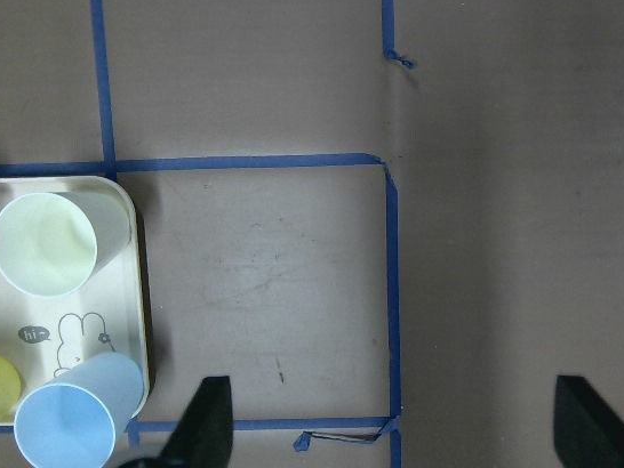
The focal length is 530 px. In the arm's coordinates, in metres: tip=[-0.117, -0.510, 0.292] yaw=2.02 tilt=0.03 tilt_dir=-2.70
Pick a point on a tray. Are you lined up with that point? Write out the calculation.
Tray: at (42, 336)
Spot straight below the gripper: (374, 234)
Error right in the image ≈ -0.300 m
Error up in the image ≈ -0.086 m
Image right, in the arm's axes = (cos(yaw), sin(yaw)) = (cos(2.02), sin(2.02)) = (-0.434, 0.901)
Image up, in the arm's axes = (-sin(yaw), cos(yaw)) = (-0.901, -0.434)
Move = error right × image right + error up × image up = -0.300 × (-0.434, 0.901) + (-0.086) × (-0.901, -0.434) = (0.208, -0.233) m
Target = tip + move = (-0.117, -0.510) + (0.208, -0.233) = (0.091, -0.743) m
Length of the move = √(0.208² + (-0.233)²) = 0.312 m
Lined up (within 0.02 m)? 0.312 ≥ 0.02, so no
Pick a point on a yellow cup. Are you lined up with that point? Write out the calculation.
Yellow cup: at (5, 382)
Spot straight below the gripper: (374, 234)
Error right in the image ≈ -0.322 m
Error up in the image ≈ -0.119 m
Image right, in the arm's axes = (cos(yaw), sin(yaw)) = (cos(2.02), sin(2.02)) = (-0.434, 0.901)
Image up, in the arm's axes = (-sin(yaw), cos(yaw)) = (-0.901, -0.434)
Move = error right × image right + error up × image up = -0.322 × (-0.434, 0.901) + (-0.119) × (-0.901, -0.434) = (0.247, -0.238) m
Target = tip + move = (-0.117, -0.510) + (0.247, -0.238) = (0.130, -0.748) m
Length of the move = √(0.247² + (-0.238)²) = 0.343 m
Lined up (within 0.02 m)? 0.343 ≥ 0.02, so no
